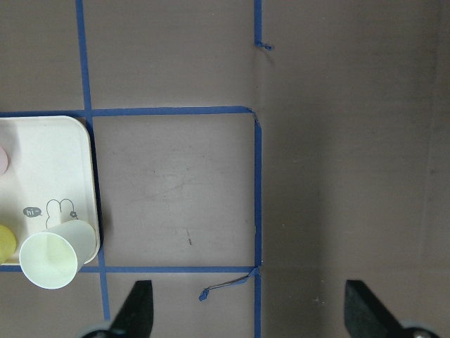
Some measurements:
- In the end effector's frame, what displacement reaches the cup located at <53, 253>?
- Left 267 millimetres, down 99 millimetres, forward 303 millimetres.
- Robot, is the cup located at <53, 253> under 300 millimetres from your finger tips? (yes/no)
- No.
